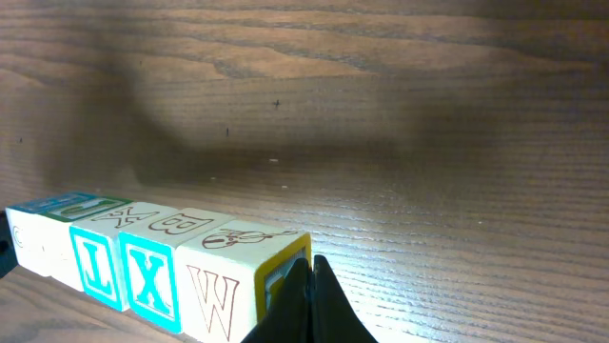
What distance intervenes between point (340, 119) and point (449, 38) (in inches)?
2.84

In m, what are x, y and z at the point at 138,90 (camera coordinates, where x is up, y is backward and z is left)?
(0.058, -0.225, 0.120)

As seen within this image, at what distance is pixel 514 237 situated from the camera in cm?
15.0

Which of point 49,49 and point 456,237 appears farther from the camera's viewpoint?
point 49,49

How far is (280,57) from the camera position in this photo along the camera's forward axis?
0.194 meters

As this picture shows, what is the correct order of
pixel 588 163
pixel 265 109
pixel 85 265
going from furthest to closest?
pixel 265 109 > pixel 588 163 > pixel 85 265

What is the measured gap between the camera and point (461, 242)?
0.514 ft

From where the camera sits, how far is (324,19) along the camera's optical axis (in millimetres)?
186

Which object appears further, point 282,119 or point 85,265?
point 282,119

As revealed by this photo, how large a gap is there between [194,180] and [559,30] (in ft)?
0.720

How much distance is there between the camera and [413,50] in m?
0.170

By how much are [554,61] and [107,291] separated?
0.727ft

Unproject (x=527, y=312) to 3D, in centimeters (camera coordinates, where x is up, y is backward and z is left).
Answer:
(-6.8, -14.7, -10.8)

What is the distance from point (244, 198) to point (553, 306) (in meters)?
0.169

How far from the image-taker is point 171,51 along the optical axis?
218 mm

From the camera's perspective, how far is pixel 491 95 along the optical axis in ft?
0.516

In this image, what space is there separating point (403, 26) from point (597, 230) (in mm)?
138

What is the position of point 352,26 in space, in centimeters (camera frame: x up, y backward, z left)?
(8.5, -18.1, -3.0)

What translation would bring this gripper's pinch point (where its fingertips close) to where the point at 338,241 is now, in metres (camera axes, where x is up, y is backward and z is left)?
(-0.006, -0.081, -0.021)

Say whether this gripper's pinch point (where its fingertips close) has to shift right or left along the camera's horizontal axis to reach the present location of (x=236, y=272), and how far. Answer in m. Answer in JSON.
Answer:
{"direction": "left", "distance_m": 0.017}

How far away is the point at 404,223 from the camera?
0.166 meters

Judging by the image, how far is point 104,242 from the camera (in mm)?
107

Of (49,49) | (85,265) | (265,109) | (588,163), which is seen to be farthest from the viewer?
(49,49)

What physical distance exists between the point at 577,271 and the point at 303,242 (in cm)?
13.5

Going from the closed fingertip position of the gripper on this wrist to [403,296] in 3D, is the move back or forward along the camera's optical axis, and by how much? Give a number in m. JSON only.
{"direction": "forward", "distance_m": 0.069}

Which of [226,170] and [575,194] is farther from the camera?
[226,170]

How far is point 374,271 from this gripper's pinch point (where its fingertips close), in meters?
0.086
